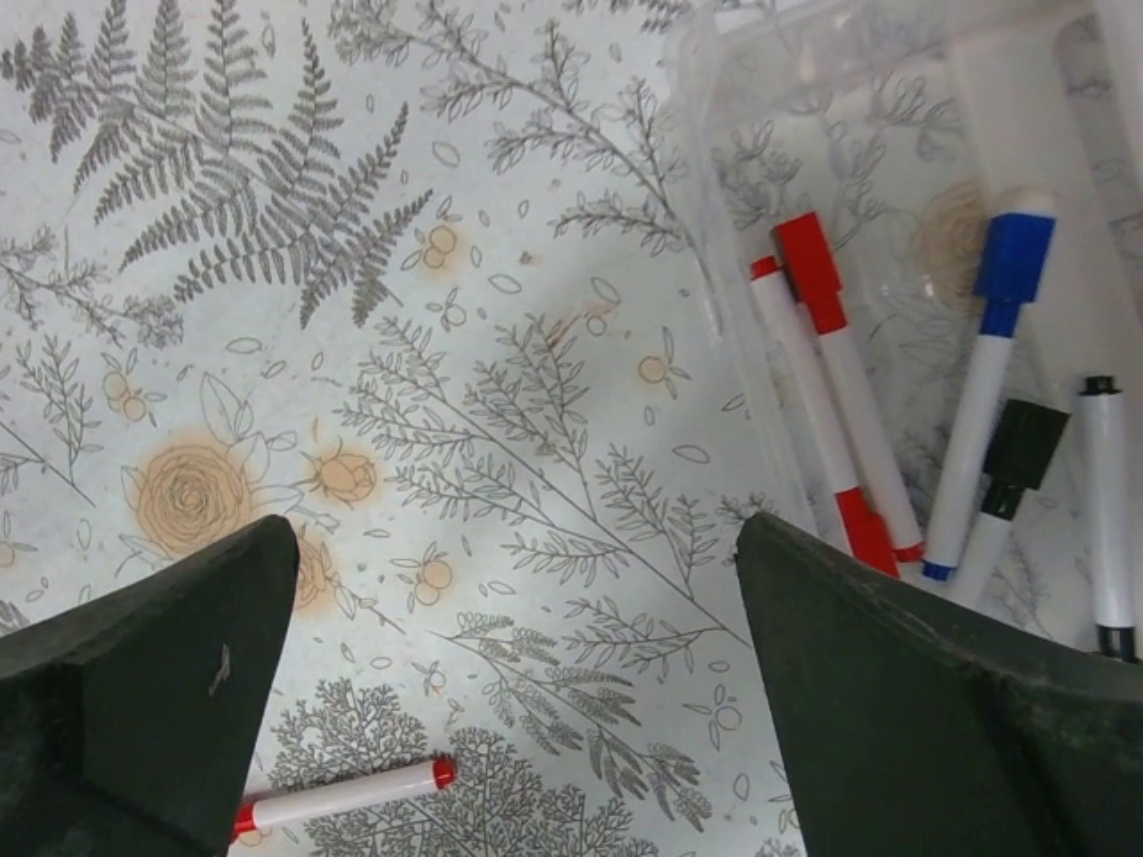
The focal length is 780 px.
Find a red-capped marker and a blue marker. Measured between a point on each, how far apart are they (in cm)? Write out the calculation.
Red-capped marker: pixel (425, 777), depth ≈ 25.8 cm
Blue marker: pixel (1020, 231), depth ≈ 20.8 cm
Offset in the image plane ≈ 23.9 cm
Depth offset = 25.8 − 20.8 = 5.0 cm
Straight-line distance = √(offset in the image plane² + depth offset²) = √(23.9² + 5.0²) = 24.4 cm
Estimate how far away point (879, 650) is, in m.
0.090
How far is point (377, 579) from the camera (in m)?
0.262
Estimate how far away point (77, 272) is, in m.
0.263
